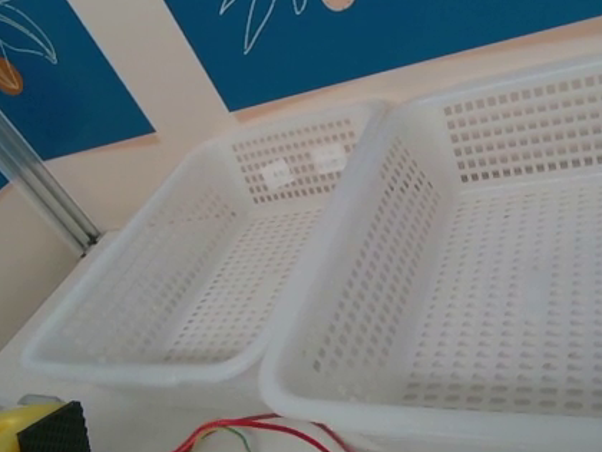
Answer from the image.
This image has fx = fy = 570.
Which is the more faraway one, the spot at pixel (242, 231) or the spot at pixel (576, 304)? the spot at pixel (242, 231)
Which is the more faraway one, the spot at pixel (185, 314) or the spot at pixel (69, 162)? the spot at pixel (69, 162)
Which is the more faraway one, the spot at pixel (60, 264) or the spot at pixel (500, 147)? the spot at pixel (60, 264)
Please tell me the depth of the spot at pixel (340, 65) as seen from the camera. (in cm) 57.7 centimeters
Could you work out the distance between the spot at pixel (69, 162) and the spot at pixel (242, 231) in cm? 33.6 centimeters
